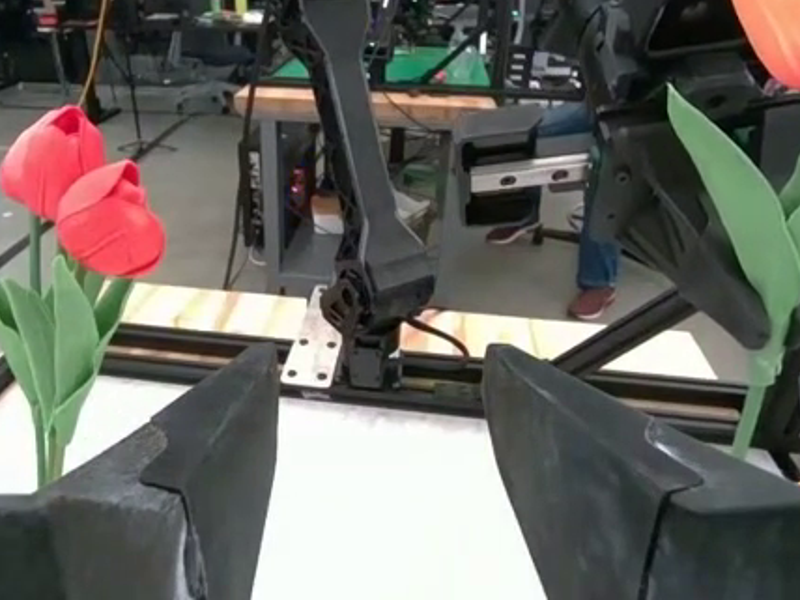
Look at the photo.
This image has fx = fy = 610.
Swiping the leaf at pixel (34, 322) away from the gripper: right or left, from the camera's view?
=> left
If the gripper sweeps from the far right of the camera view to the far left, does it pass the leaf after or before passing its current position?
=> after
